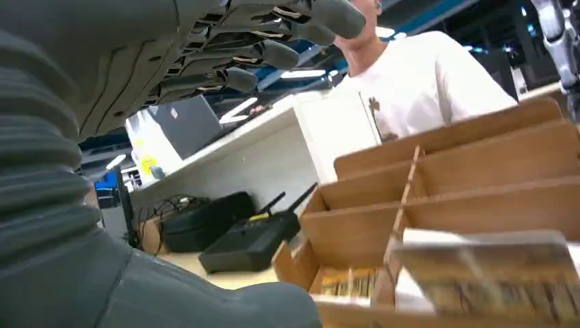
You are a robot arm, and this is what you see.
Operator: What's the depth to the spot at <518, 243>?
Robot: Approx. 9.0 cm
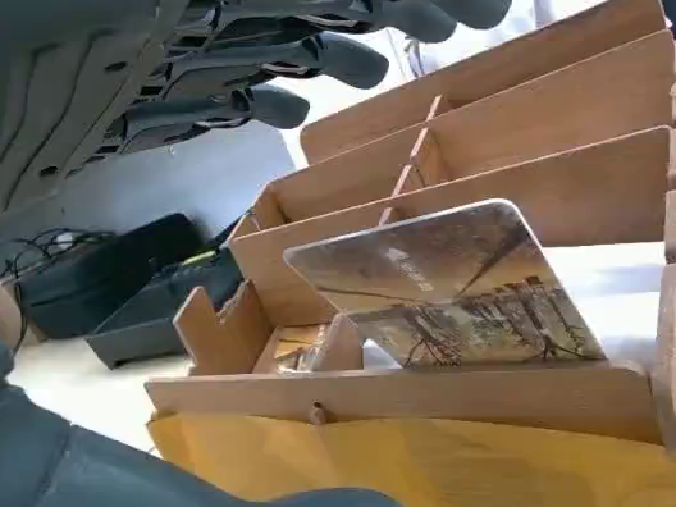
Operator: What's the depth to the spot at <592, 503>?
Robot: Approx. 12.7 cm
